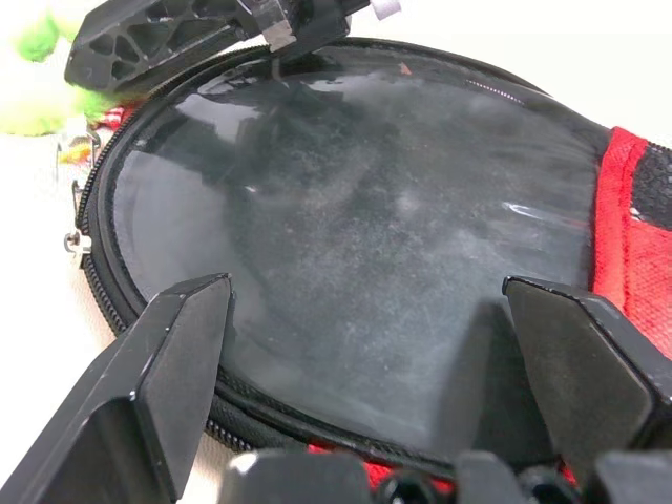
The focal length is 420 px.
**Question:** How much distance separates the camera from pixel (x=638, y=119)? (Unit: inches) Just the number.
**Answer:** 7.5

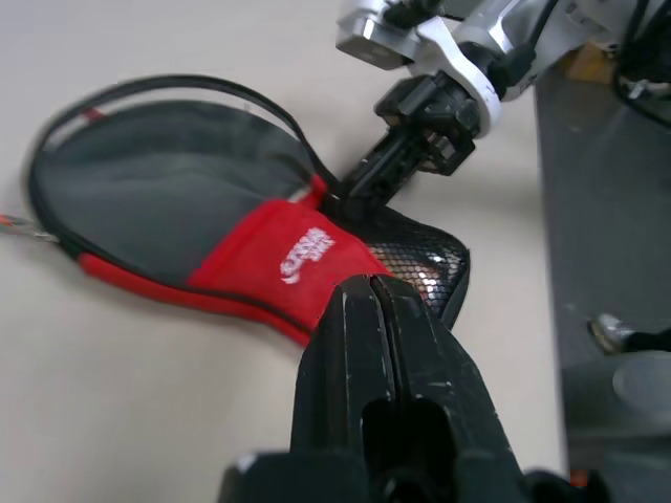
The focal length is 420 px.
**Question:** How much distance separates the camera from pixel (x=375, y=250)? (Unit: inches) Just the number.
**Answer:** 9.1

